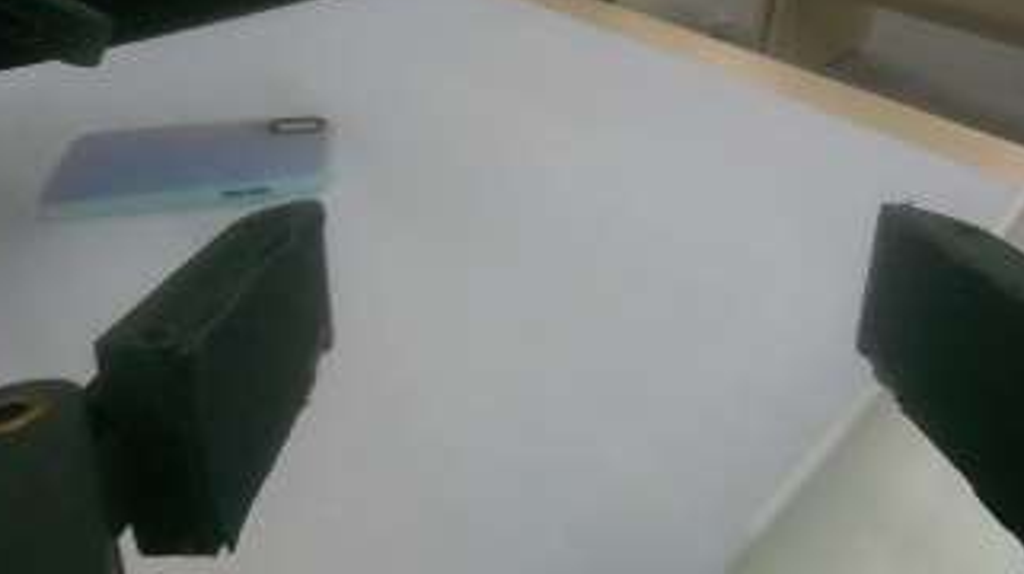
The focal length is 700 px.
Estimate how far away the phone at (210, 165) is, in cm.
37.8
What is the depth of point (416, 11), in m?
0.600
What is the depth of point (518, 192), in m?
0.376
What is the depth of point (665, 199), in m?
0.374
